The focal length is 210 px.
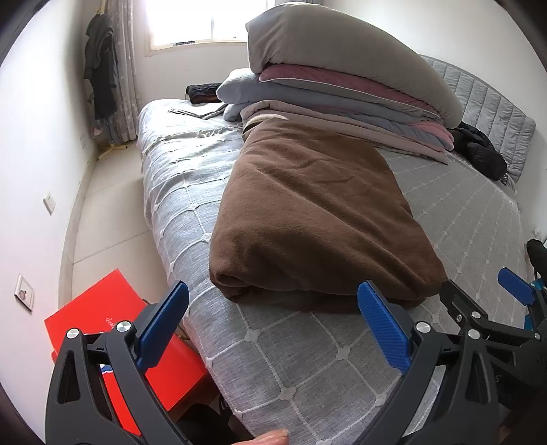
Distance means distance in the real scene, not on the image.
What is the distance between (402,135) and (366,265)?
25.99 inches

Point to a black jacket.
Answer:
(482, 151)

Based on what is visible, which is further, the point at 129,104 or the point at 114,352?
the point at 129,104

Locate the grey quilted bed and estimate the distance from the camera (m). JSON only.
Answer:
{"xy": [308, 363], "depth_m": 0.168}

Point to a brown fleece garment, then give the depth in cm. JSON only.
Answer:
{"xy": [308, 219], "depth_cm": 18.3}

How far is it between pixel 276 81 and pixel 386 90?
0.351m

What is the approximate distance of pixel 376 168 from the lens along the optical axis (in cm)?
30.0

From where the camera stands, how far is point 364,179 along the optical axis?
270 mm

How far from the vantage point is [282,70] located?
1.570ft

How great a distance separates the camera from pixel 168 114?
719 mm

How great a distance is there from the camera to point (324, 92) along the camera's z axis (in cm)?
52.4

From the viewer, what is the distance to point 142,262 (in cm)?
71.9

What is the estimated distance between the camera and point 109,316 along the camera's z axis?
0.954ft

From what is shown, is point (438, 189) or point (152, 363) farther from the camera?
point (438, 189)

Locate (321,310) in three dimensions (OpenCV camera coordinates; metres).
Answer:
(0.052, 0.091, 0.210)

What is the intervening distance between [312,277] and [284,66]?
57.8 cm

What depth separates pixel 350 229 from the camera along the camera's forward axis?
0.190 meters

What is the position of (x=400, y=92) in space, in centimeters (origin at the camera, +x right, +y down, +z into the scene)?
(42.5, -44.0, 50.5)

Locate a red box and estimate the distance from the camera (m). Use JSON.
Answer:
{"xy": [165, 373], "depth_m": 0.240}

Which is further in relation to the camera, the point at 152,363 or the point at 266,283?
the point at 266,283

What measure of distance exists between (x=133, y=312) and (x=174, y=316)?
1.101 feet

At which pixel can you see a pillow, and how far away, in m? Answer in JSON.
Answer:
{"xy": [342, 79], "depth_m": 0.485}
